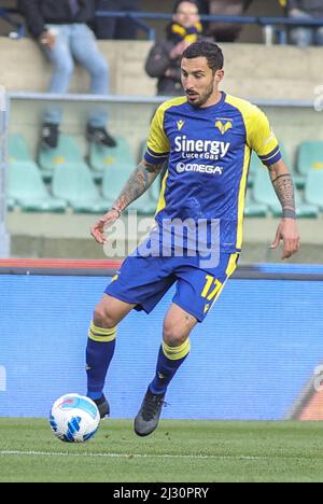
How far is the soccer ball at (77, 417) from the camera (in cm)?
658.6
